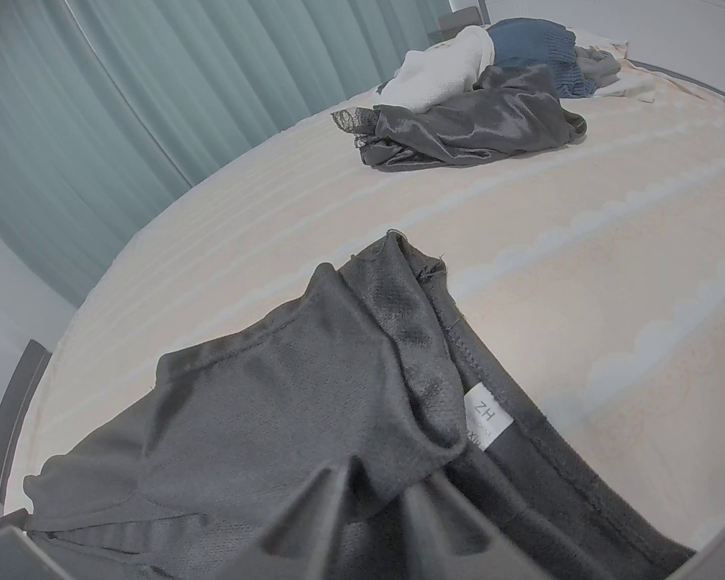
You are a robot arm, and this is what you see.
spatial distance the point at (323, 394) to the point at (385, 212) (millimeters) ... 145
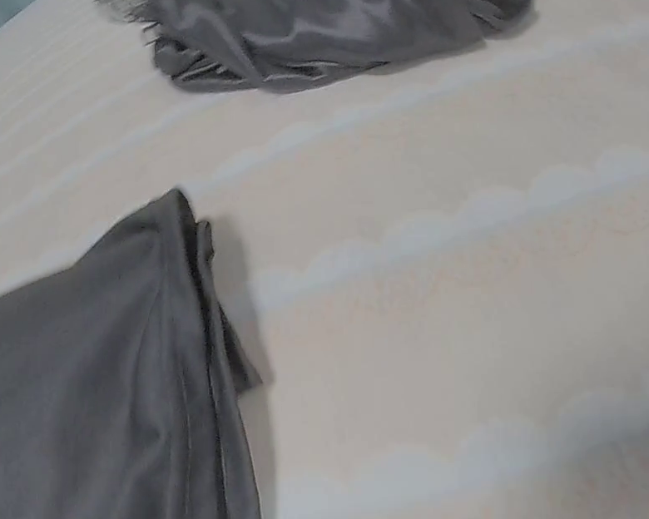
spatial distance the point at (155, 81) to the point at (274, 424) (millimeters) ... 271
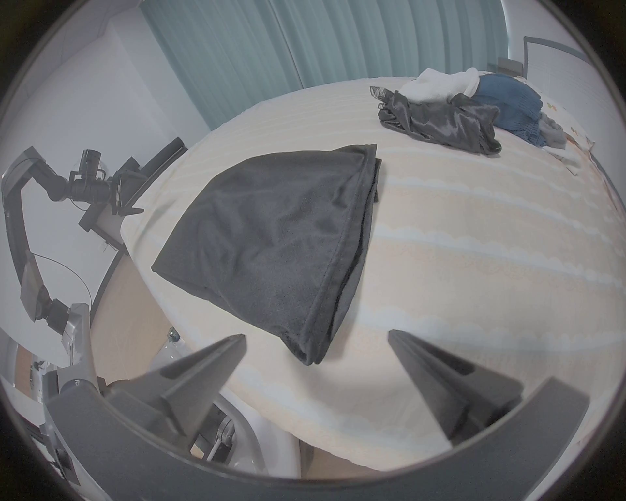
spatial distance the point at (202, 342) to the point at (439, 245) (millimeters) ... 239
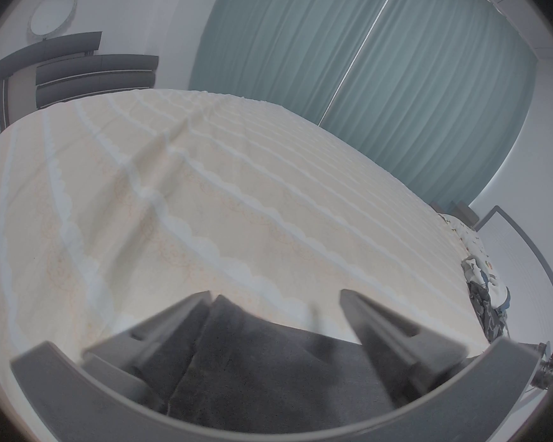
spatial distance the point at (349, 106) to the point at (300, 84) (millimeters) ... 467
